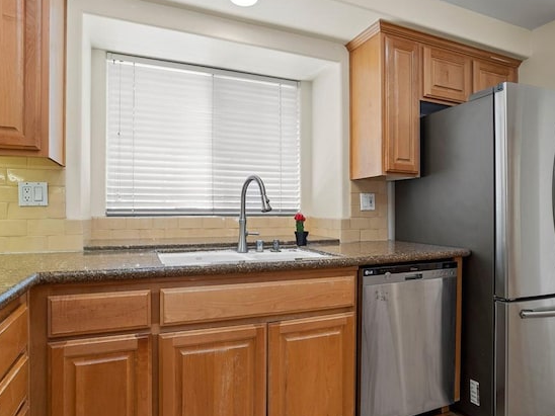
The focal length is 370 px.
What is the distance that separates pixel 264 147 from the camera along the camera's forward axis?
266 cm

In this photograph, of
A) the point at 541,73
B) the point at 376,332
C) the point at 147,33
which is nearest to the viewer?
the point at 376,332

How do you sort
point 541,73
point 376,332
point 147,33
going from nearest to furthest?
1. point 376,332
2. point 147,33
3. point 541,73

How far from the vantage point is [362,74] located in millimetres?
2402

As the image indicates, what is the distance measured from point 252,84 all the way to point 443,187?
1448 mm

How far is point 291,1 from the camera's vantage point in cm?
202

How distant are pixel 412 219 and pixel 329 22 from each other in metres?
1.33

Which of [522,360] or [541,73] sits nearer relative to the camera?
[522,360]

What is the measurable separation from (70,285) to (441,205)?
1947mm

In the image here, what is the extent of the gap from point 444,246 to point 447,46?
1.31 metres

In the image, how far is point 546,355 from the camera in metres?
1.86

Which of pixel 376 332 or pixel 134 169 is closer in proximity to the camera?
pixel 376 332

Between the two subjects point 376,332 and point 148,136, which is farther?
point 148,136

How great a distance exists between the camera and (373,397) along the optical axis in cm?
176

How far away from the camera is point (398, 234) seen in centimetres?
257

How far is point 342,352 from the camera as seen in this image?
1.70 meters

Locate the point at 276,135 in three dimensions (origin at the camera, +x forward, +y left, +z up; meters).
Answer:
(2.70, 0.00, 0.53)

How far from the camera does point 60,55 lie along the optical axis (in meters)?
1.77

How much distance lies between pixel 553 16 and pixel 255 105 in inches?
82.7

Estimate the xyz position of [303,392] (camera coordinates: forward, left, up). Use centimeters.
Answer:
(162, -12, -82)

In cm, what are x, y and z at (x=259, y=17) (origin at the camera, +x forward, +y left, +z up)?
(215, 10, 108)

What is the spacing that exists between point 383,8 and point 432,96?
0.62 meters

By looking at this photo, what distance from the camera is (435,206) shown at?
2.24m
